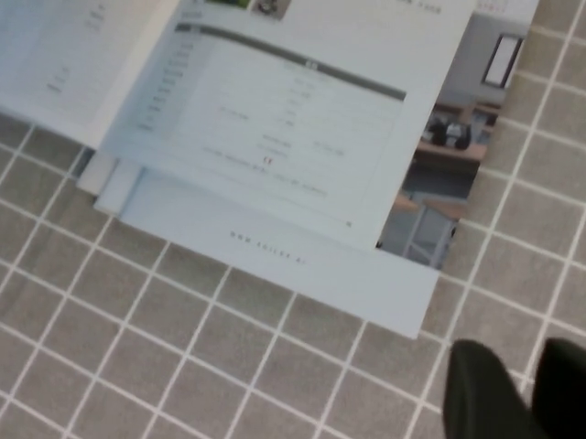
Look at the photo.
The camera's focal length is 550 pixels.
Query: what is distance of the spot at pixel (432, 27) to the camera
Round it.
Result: Looks like 39 cm.
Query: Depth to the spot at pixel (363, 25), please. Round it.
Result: Close to 39 cm.
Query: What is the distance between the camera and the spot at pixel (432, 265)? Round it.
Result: 34 cm from the camera.
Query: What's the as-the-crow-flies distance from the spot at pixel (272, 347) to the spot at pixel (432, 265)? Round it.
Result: Close to 11 cm.
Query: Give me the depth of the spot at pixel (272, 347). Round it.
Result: 35 cm or so.
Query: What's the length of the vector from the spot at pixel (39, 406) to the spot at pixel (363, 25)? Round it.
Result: It's about 34 cm.
